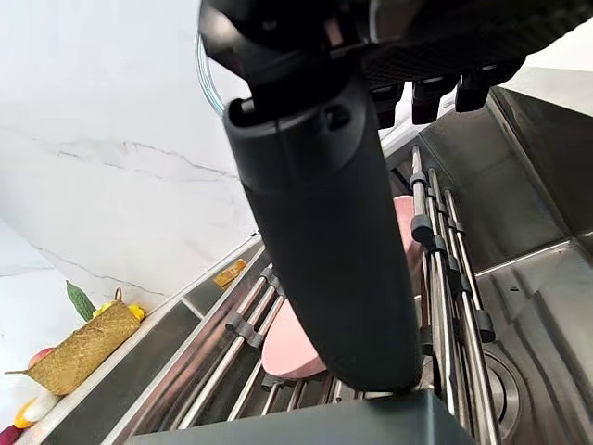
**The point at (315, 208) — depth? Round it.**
The estimated depth of the point at (315, 208) from the camera is 0.05 m.

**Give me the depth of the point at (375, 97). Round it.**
The distance between the camera and the point at (375, 97) comes out to 0.10 m.

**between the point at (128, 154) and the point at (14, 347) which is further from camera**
Seen from the camera, of the point at (128, 154) and the point at (14, 347) the further one is the point at (14, 347).

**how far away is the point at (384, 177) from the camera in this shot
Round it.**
The z-distance from the camera to the point at (384, 177) is 0.05 m.

